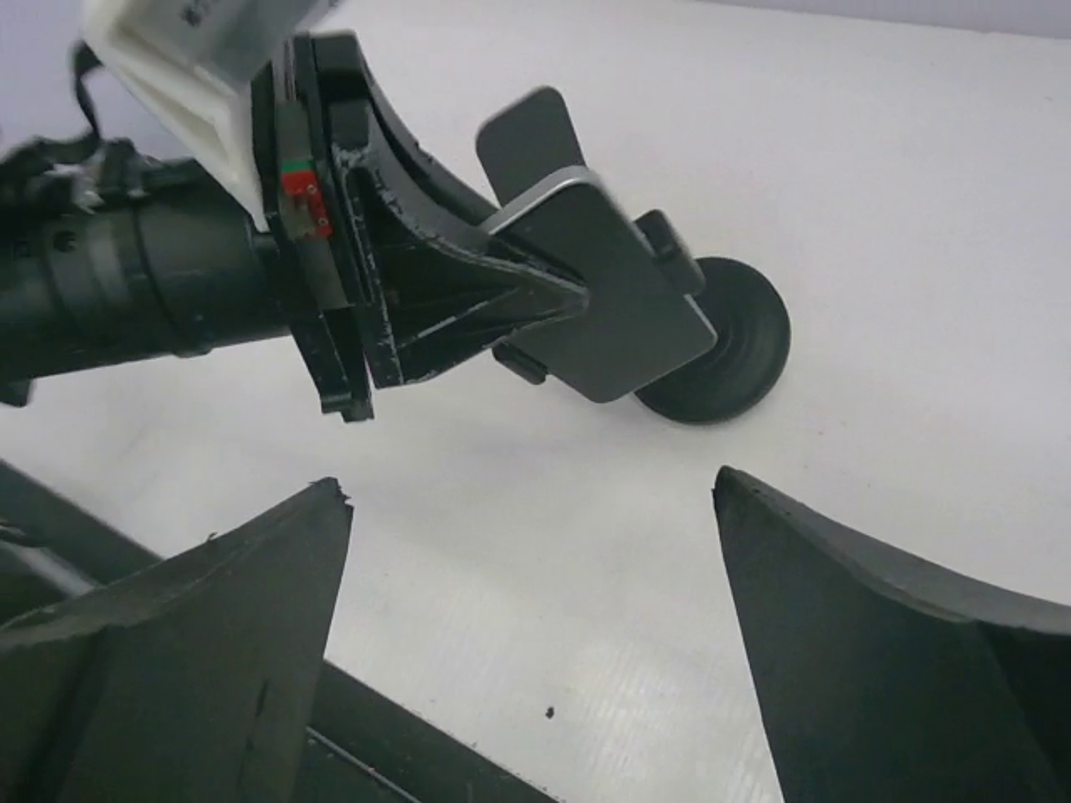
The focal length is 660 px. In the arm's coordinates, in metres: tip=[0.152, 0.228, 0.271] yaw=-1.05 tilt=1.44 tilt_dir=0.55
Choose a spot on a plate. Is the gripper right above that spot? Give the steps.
Plate: pixel (620, 308)
Where the gripper would land: (621, 679)
Gap right in the picture ≈ 0.021 m
Gap up in the picture ≈ 0.115 m
Picture right, in the arm's axes = (cos(yaw), sin(yaw)) = (cos(-1.05), sin(-1.05)) = (0.498, -0.867)
Picture up, in the arm's axes = (-sin(yaw), cos(yaw)) = (0.867, 0.498)
Move = gap right × picture right + gap up × picture up = 0.021 × (0.498, -0.867) + 0.115 × (0.867, 0.498) = (0.110, 0.039) m
Goal = tip + move = (0.152, 0.228) + (0.110, 0.039) = (0.262, 0.267) m
Distance to move = √(0.110² + 0.039²) = 0.117 m
Lined up (within 0.02 m)? 0.117 ≥ 0.02, so no
